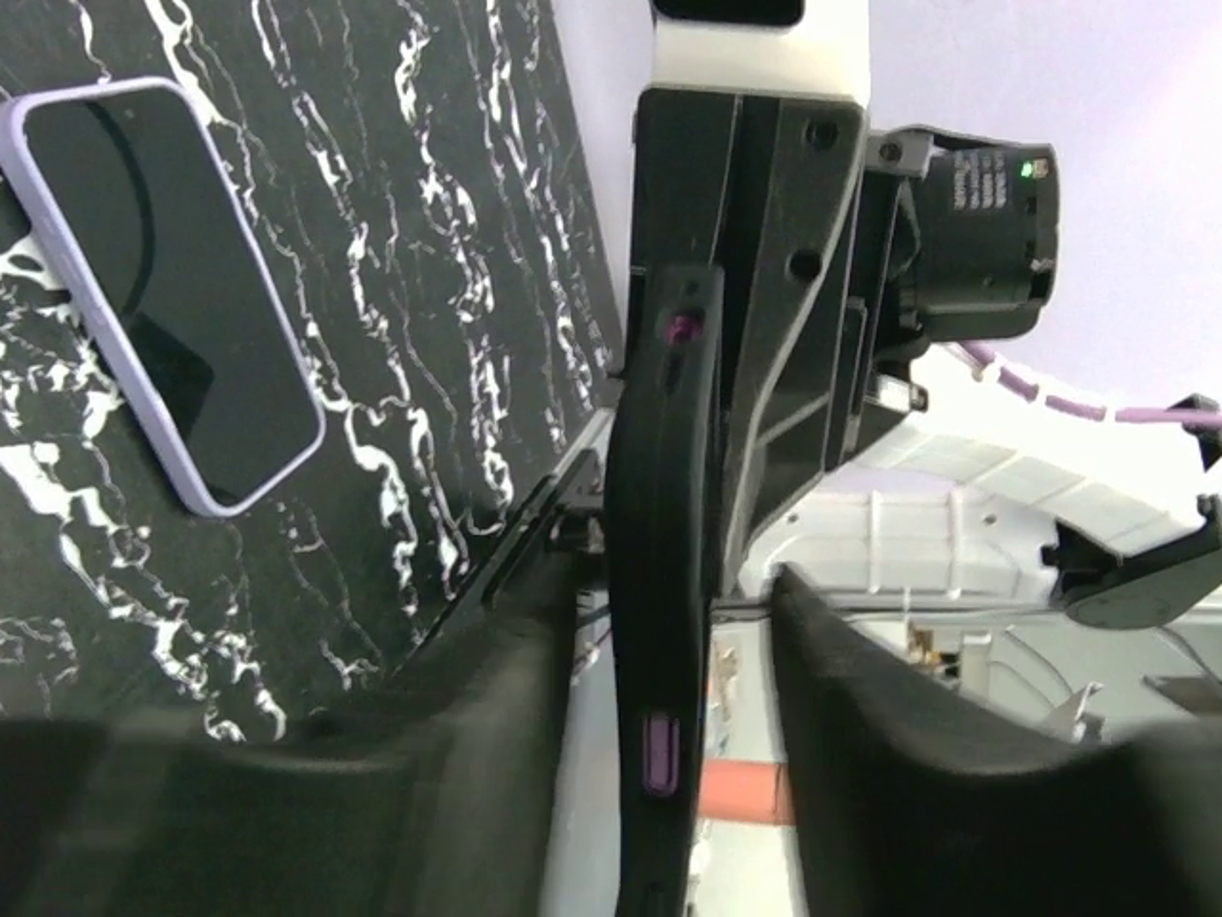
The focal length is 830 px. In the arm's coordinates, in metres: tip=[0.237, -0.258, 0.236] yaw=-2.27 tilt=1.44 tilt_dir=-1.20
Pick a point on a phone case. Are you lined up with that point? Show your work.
Phone case: at (8, 142)
Where the gripper would land if it went straight down: left of the image
Gap right in the image ≈ 0.017 m
Gap up in the image ≈ 0.128 m
Image right, in the arm's axes = (cos(yaw), sin(yaw)) = (cos(-2.27), sin(-2.27)) = (-0.644, -0.765)
Image up, in the arm's axes = (-sin(yaw), cos(yaw)) = (0.765, -0.644)
Move = gap right * image right + gap up * image up = 0.017 * (-0.644, -0.765) + 0.128 * (0.765, -0.644) = (0.087, -0.095) m
Goal = tip + move = (0.237, -0.258) + (0.087, -0.095) = (0.324, -0.353) m
Length of the move = sqrt(0.087^2 + (-0.095)^2) = 0.129 m
Lined up (within 0.02 m)? 0.129 >= 0.02, so no
